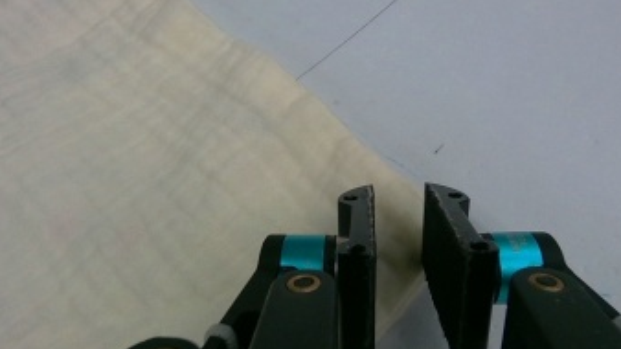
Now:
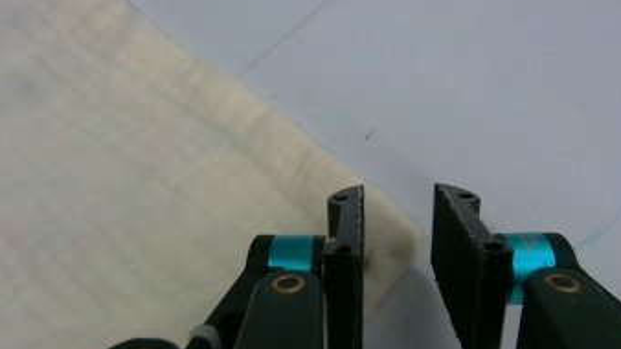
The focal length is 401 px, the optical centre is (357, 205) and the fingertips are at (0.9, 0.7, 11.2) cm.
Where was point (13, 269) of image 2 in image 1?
[59, 261]
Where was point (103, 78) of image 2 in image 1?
[144, 59]
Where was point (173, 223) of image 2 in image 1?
[211, 214]
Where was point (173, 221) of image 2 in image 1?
[211, 212]
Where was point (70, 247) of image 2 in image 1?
[114, 239]
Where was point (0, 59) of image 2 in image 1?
[45, 38]
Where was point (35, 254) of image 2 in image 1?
[81, 246]
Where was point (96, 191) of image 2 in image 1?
[138, 179]
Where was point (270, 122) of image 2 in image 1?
[307, 107]
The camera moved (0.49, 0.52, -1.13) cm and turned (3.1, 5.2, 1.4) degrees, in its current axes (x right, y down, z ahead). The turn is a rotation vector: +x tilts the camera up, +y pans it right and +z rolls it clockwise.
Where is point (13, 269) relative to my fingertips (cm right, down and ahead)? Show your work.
In image 1: (59, 261)
Lens distortion: small
Without the rotation = (59, 261) rotated by (-3.1, -5.2, -1.4) degrees = (-3, 297)
Disparity in y = 297 - 269 = 28 px
Pixels from centre = 297 - 205 = 92 px
Depth = (focal length * move down - pixels from centre * move ahead) / disparity = (401 * 0.52 - 92 * (-1.13)) / 28 = (208.52 - (-103.96)) / 28 = 312.48 / 28 = 11.2 cm
Right of the camera = (x - centre x) * depth / focal length = (13 - 357) * 11.2 / 401 = -9.6 cm
Down from the camera = (y - centre y) * depth / focal length = (269 - 205) * 11.2 / 401 = 1.8 cm
Offset = (right, down, depth) - fingertips = (-9.6, 1.8, 11.2) - (0.9, 0.7, 11.2) = (-10.5, 1.1, 0.0) cm
Would the fingertips close on that exact spot? no
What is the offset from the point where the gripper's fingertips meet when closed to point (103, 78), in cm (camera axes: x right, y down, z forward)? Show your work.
In image 1: (144, 59)
Lens distortion: small
Without the rotation = (144, 59) rotated by (-3.1, -5.2, -1.4) degrees = (96, 82)
Disparity in x = 96 - 103 = -7 px, too small to triangulate
Depth ~ 15.5 cm
Right of the camera = (x - centre x) * depth / focal length = (103 - 357) * 15.5 / 401 = -9.8 cm
Down from the camera = (y - centre y) * depth / focal length = (78 - 205) * 15.5 / 401 = -4.9 cm
Offset = (right, down, depth) - fingertips = (-9.8, -4.9, 15.5) - (0.9, 0.7, 11.2) = (-10.7, -5.6, 4.3) cm
Would the fingertips close on that exact spot? no
